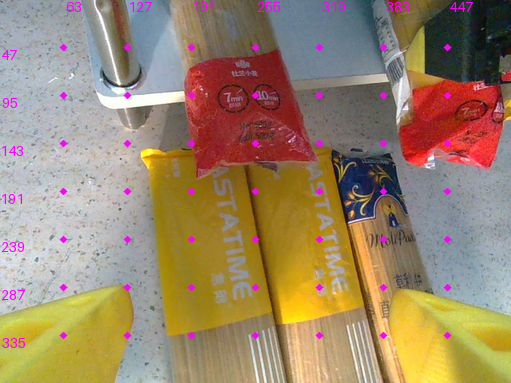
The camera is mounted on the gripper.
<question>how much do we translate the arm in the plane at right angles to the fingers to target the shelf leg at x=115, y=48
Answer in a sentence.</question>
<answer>The move is 0.091 m to the left and 0.065 m up.</answer>
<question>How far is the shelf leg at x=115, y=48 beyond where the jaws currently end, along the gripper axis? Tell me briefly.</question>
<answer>Looks like 0.142 m.</answer>
